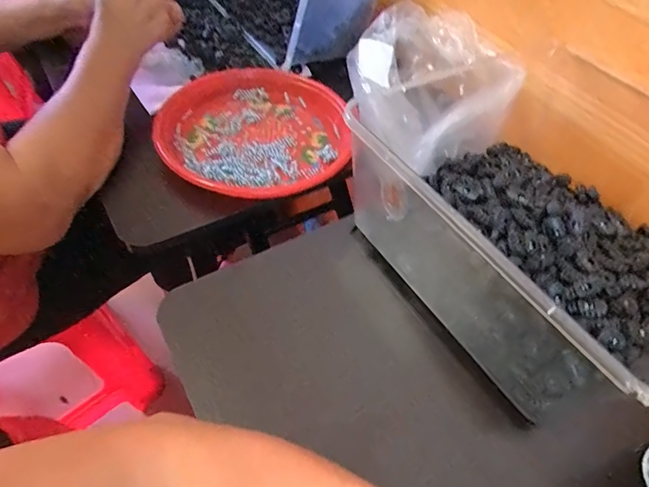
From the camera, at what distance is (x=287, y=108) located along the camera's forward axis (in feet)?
2.008

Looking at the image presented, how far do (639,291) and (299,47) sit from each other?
51.3 centimetres

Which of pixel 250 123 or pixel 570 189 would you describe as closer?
pixel 570 189

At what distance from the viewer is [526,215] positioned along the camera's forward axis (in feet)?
1.286

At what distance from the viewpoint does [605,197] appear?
49.3cm

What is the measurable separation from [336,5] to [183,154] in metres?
0.315

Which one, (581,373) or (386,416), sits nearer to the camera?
(581,373)

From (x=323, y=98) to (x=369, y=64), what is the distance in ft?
0.287

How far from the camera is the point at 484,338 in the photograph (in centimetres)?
37.7

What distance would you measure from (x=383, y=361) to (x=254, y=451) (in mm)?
218

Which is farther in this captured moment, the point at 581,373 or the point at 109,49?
the point at 109,49

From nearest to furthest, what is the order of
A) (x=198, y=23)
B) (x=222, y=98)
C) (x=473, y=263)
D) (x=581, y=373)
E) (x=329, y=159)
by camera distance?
(x=581, y=373), (x=473, y=263), (x=329, y=159), (x=222, y=98), (x=198, y=23)

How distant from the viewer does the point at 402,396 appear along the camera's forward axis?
0.448 m

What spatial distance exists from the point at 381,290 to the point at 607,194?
0.286 m

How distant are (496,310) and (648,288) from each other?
0.453ft

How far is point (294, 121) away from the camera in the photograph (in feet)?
1.940

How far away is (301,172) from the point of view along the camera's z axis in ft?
1.700

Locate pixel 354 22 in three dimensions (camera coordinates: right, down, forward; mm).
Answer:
(47, -344, 668)

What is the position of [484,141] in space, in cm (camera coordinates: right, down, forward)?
(20.0, -12.8, 53.7)

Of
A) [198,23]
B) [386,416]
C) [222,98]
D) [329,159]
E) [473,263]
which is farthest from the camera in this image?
[198,23]

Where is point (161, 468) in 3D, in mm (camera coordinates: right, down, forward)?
(-94, 130, 248)

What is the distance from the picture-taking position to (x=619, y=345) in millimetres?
336

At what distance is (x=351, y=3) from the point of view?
2.087 ft
